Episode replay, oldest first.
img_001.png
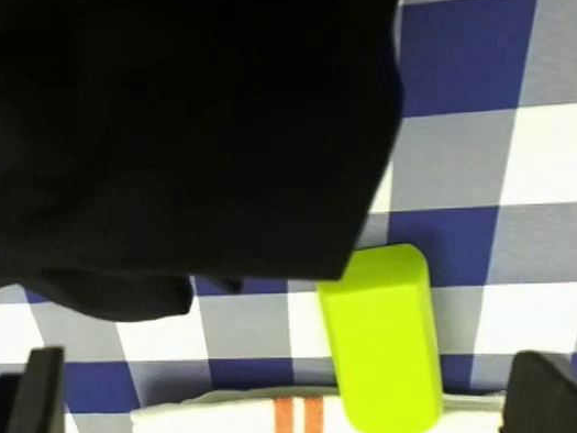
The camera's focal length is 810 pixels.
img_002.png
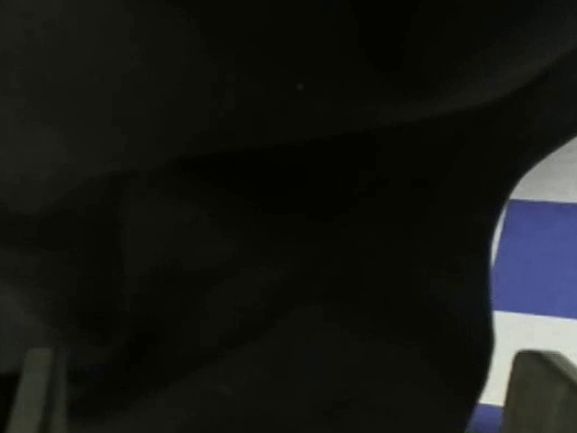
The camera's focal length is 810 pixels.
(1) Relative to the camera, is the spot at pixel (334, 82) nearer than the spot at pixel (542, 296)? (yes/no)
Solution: yes
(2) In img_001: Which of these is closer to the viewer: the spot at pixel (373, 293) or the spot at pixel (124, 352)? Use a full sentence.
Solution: Of the spot at pixel (373, 293) and the spot at pixel (124, 352), the lower depth value goes to the spot at pixel (373, 293).
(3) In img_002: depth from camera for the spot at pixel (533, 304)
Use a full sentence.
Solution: From where the picture was taken, the spot at pixel (533, 304) is about 27.2 centimetres away.
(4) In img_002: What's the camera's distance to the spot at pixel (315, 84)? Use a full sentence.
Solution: The distance from the camera to the spot at pixel (315, 84) is 19.0 centimetres.
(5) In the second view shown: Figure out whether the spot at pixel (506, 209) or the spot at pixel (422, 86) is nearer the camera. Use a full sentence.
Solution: Checking the spot at pixel (422, 86) against the spot at pixel (506, 209), the one with less depth is the spot at pixel (422, 86).
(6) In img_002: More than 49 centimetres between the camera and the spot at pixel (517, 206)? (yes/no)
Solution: no
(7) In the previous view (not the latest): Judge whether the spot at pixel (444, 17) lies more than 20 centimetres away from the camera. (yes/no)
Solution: yes
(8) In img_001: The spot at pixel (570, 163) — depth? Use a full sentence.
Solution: Judging by eye, the spot at pixel (570, 163) is 32.1 centimetres from the camera.
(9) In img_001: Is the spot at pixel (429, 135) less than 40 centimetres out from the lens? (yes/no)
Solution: yes
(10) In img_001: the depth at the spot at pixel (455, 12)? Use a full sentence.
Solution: The depth of the spot at pixel (455, 12) is 28.2 centimetres.
